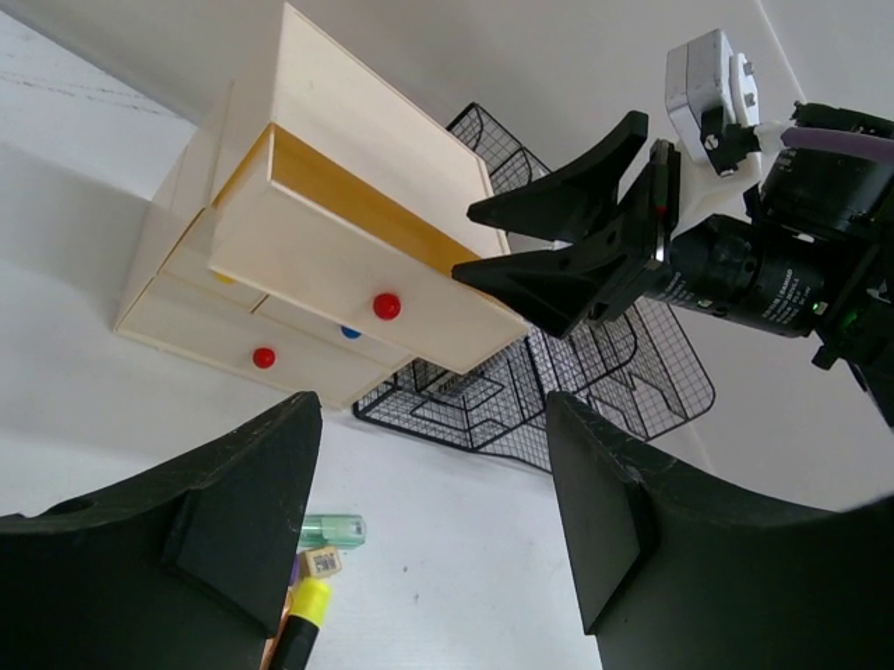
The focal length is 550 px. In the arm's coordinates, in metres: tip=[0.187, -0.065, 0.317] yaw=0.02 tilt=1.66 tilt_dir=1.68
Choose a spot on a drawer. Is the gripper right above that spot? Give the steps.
Drawer: at (268, 310)
Where the gripper would land: (53, 666)
Offset right in the picture ≈ 0.017 m
Offset up in the picture ≈ 0.240 m
Picture right, in the arm's axes = (cos(yaw), sin(yaw)) = (cos(0.02), sin(0.02)) = (1.000, 0.020)
Picture up, in the arm's axes = (-sin(yaw), cos(yaw)) = (-0.020, 1.000)
Move = offset right × picture right + offset up × picture up = 0.017 × (1.000, 0.020) + 0.240 × (-0.020, 1.000) = (0.012, 0.240) m
Target = tip + move = (0.187, -0.065) + (0.012, 0.240) = (0.199, 0.175) m
Length of the move = √(0.012² + 0.240²) = 0.240 m
Lined up (within 0.02 m)? 0.240 ≥ 0.02, so no
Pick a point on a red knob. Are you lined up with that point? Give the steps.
Red knob: at (386, 306)
Where the gripper would land: (53, 666)
Offset right in the picture ≈ 0.056 m
Offset up in the picture ≈ 0.183 m
Picture right, in the arm's axes = (cos(yaw), sin(yaw)) = (cos(0.02), sin(0.02)) = (1.000, 0.020)
Picture up, in the arm's axes = (-sin(yaw), cos(yaw)) = (-0.020, 1.000)
Move = offset right × picture right + offset up × picture up = 0.056 × (1.000, 0.020) + 0.183 × (-0.020, 1.000) = (0.052, 0.184) m
Target = tip + move = (0.187, -0.065) + (0.052, 0.184) = (0.239, 0.119) m
Length of the move = √(0.052² + 0.184²) = 0.191 m
Lined up (within 0.02 m)? 0.191 ≥ 0.02, so no
